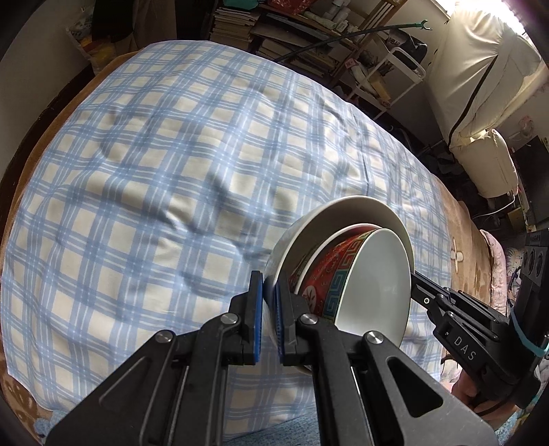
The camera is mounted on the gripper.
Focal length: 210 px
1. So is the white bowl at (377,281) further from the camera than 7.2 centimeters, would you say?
yep
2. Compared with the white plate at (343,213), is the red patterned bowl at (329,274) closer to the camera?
yep
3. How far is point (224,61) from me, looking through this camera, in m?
0.31 meters, roughly.
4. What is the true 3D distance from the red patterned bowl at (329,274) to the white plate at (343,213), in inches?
Roughly 2 inches in a straight line.
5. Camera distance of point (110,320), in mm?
Estimated at 152 millimeters.
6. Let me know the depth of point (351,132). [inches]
Estimated at 14 inches.
